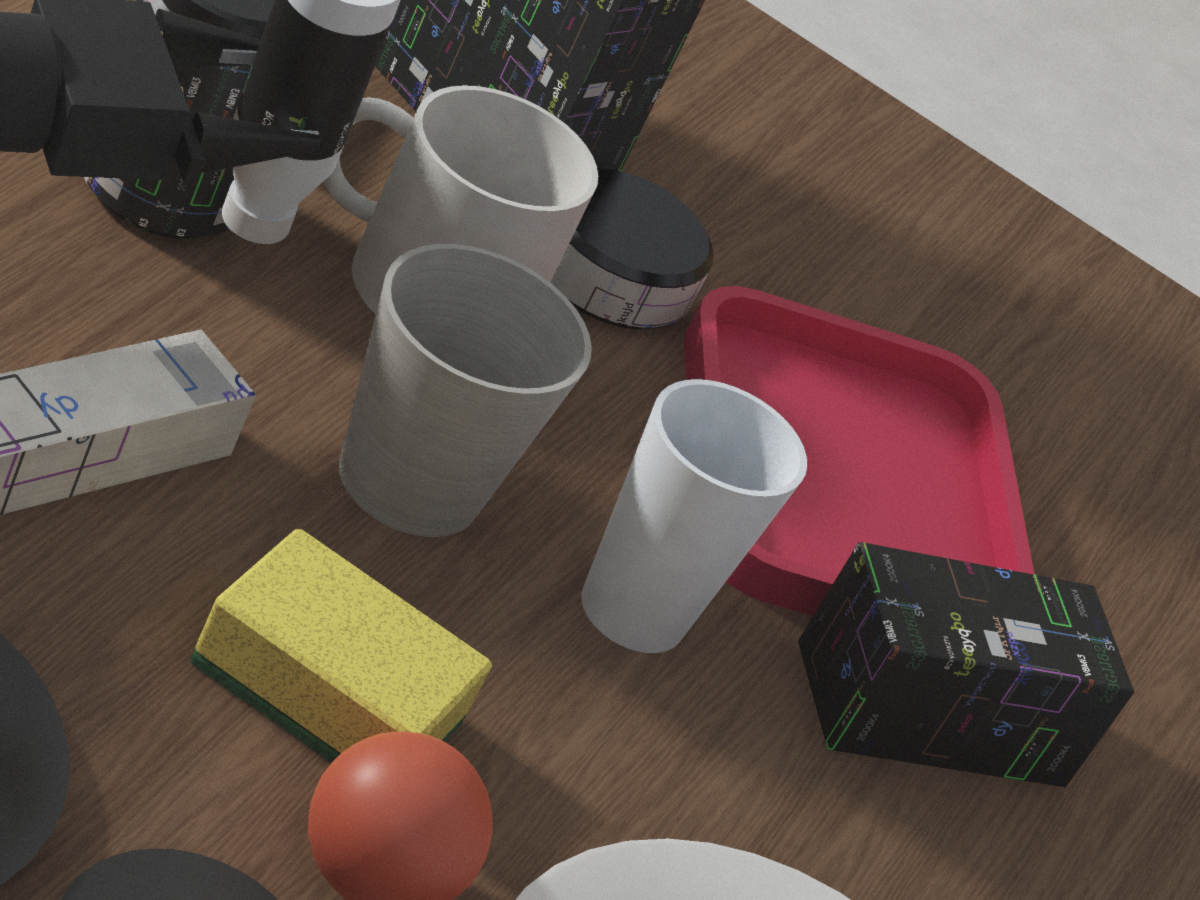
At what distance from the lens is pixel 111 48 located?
118.0 centimetres

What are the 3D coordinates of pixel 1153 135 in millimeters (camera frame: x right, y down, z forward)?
(656, -373, 3530)

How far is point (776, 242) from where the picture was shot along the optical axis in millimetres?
1526

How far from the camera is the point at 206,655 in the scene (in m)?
1.138

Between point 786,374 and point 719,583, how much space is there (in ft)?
0.751

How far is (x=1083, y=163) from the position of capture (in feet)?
11.197

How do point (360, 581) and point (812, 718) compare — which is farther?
point (812, 718)

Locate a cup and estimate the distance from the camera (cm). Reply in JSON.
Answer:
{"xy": [689, 511], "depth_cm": 119.2}

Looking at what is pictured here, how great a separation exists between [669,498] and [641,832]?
0.438ft

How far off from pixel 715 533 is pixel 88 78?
306 mm

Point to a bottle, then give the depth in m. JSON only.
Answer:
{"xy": [303, 93], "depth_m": 1.201}

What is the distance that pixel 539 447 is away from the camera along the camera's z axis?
1.326 metres

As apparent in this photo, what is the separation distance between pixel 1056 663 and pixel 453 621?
0.832 ft

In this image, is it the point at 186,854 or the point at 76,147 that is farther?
the point at 76,147

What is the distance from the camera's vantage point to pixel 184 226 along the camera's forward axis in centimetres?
132.5

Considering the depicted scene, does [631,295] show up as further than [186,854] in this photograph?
Yes

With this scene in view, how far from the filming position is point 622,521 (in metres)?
1.222

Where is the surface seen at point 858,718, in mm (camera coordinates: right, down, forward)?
(108, 112, 1239)

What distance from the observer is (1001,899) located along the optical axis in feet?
4.017
